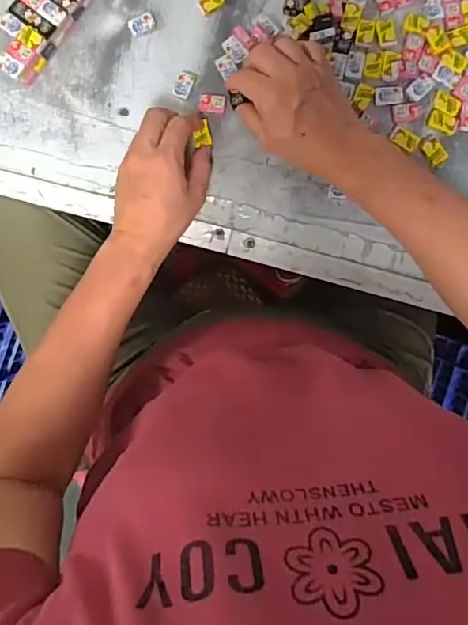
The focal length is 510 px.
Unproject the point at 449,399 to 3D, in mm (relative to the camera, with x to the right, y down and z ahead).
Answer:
(344, 126, 888)

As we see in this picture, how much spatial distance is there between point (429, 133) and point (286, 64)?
6.58 inches

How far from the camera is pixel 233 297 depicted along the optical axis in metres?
0.676

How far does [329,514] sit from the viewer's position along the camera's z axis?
0.866 feet

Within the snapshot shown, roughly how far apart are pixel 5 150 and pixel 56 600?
1.324 feet

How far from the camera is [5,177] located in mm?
486

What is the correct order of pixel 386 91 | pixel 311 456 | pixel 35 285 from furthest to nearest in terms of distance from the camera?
pixel 35 285 > pixel 386 91 > pixel 311 456

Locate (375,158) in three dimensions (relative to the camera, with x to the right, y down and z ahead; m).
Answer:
(0.116, -0.129, 0.408)

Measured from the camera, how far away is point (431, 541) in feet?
0.820

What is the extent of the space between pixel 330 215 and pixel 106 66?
0.274 meters

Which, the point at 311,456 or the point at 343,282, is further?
the point at 343,282

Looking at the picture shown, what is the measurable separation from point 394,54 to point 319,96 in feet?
0.436

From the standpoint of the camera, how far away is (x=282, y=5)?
465 mm

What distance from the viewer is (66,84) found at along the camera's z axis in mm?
477

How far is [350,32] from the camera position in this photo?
1.527ft

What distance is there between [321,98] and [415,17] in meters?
0.169

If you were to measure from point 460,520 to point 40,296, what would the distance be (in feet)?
1.473

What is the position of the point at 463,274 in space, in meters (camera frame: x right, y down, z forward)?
(0.175, -0.034, 0.403)

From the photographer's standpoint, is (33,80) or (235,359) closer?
(235,359)

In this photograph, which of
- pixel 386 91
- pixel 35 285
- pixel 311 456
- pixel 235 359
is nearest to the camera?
pixel 311 456

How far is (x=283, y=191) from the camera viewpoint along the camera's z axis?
19.34 inches

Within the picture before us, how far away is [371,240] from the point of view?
500mm
